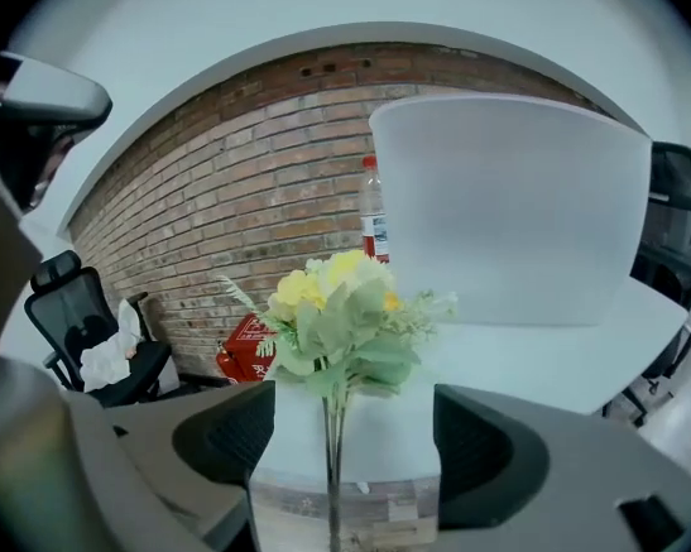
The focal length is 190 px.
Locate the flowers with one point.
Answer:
(339, 308)

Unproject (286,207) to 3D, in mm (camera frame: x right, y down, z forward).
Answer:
(-193, -223, 593)

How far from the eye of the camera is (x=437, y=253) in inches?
6.89

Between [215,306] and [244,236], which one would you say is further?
[215,306]

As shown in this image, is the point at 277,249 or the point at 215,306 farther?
the point at 215,306

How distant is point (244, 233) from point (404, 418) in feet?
2.312

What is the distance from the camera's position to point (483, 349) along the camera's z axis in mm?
150

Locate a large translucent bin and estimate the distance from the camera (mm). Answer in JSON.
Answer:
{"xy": [509, 206], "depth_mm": 127}

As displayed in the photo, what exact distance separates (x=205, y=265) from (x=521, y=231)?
0.920 meters

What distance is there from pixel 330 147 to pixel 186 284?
824mm

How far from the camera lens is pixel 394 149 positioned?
0.509ft

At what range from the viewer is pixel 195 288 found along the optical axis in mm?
731

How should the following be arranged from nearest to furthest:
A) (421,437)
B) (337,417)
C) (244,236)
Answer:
(421,437) → (337,417) → (244,236)

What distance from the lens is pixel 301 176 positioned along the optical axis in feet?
1.824

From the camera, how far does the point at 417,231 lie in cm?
17.7

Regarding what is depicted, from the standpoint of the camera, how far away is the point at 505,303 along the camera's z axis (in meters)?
0.159

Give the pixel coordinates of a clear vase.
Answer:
(383,473)

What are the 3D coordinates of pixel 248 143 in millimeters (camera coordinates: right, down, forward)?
(-321, -439, 527)

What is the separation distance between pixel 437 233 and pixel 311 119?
580 millimetres

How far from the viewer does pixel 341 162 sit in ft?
1.750
